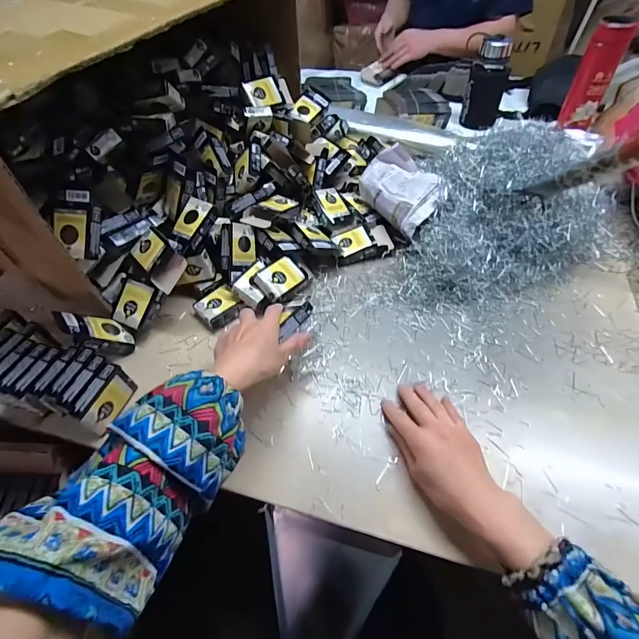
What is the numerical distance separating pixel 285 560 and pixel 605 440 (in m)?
0.390

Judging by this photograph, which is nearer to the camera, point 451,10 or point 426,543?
point 426,543

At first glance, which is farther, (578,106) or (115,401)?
(578,106)

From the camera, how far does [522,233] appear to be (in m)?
0.557

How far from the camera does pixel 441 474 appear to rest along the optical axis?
0.363m

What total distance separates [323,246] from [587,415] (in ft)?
1.351

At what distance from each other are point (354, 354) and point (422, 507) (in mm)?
201

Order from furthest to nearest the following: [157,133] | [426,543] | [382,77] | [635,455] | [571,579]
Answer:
[382,77], [157,133], [635,455], [426,543], [571,579]

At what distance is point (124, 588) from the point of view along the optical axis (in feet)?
0.866

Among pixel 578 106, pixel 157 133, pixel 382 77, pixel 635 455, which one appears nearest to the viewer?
pixel 635 455

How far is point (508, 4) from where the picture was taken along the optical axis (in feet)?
3.265

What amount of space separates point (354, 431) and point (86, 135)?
546 millimetres

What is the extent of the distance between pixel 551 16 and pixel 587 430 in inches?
90.83

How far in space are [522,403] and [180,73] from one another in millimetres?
708

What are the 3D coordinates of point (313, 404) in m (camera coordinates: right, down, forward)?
(-0.008, 0.108, 0.472)

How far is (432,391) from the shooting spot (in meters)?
0.471

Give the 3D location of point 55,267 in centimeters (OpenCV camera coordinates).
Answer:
(-42.7, -8.5, 58.7)

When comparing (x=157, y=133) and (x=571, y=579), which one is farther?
(x=157, y=133)

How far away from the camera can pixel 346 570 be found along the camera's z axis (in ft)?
1.336

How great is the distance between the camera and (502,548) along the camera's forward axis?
32.3 centimetres

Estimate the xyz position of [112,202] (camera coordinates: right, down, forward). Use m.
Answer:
(-0.308, -0.175, 0.538)

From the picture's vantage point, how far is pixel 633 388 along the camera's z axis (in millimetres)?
466

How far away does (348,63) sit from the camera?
1992mm
